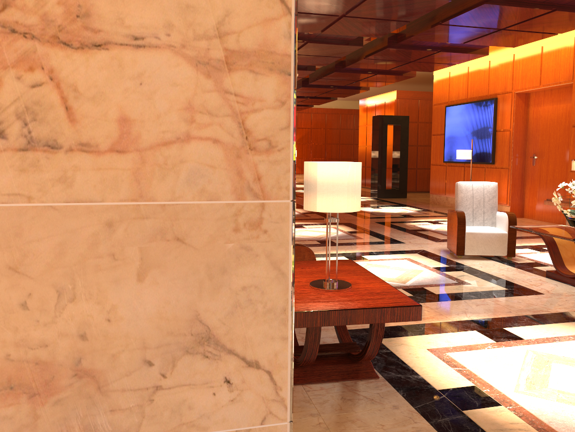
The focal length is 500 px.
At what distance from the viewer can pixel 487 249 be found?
21.0 feet

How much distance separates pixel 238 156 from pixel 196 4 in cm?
37

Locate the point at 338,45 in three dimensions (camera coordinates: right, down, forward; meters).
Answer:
(0.92, -3.08, 8.98)

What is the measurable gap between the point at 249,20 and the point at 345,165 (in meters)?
1.62

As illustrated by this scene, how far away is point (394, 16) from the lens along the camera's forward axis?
708cm

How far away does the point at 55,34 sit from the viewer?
1116mm

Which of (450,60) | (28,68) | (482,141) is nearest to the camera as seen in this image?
(28,68)

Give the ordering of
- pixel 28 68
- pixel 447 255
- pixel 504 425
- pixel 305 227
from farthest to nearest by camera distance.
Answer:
pixel 305 227 → pixel 447 255 → pixel 504 425 → pixel 28 68

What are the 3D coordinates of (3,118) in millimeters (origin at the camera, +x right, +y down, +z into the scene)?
(-633, -217, 1112)

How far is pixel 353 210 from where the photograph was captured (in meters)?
2.83

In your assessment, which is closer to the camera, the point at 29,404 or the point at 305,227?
the point at 29,404

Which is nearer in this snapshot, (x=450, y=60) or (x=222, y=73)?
(x=222, y=73)

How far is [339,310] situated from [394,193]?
1313 cm

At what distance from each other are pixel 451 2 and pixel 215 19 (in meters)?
6.99

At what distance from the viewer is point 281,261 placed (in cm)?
131

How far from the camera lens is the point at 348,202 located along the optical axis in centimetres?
281

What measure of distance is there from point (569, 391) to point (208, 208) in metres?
2.60

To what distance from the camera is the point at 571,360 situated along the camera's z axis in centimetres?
330

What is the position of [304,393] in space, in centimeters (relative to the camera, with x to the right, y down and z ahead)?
(9, 98, 282)

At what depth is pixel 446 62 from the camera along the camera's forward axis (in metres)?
10.5

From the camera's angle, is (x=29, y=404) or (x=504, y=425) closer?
(x=29, y=404)

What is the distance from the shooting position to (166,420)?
129cm

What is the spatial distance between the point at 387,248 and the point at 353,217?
3.36m
